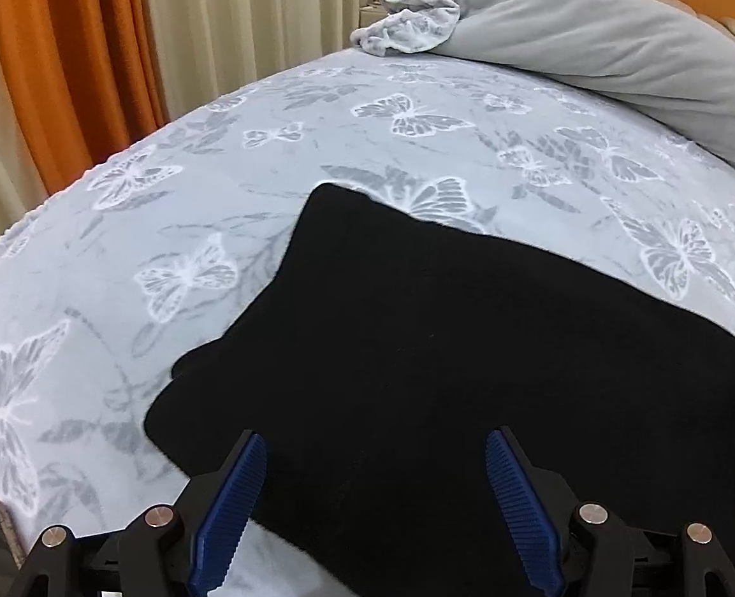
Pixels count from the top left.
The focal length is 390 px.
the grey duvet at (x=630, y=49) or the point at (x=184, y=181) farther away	The grey duvet at (x=630, y=49)
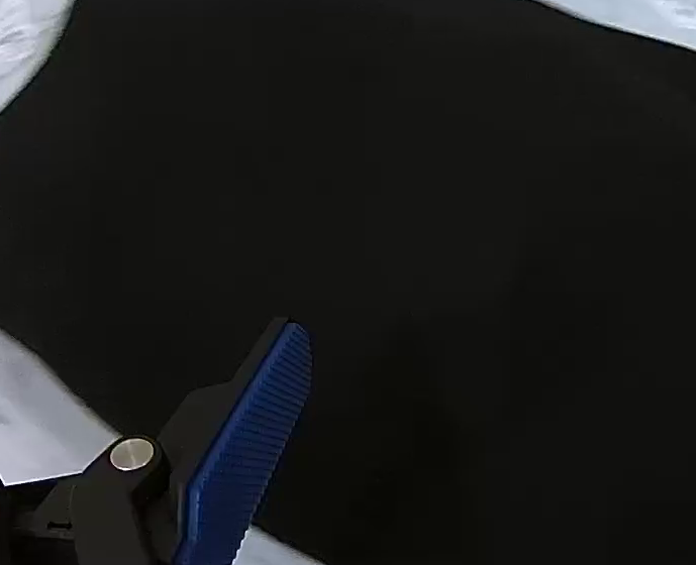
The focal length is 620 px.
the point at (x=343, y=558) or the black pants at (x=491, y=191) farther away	The black pants at (x=491, y=191)
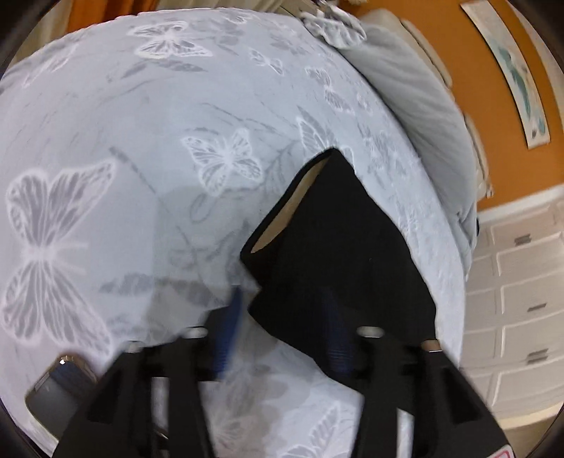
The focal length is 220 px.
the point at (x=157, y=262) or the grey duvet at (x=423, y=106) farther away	The grey duvet at (x=423, y=106)
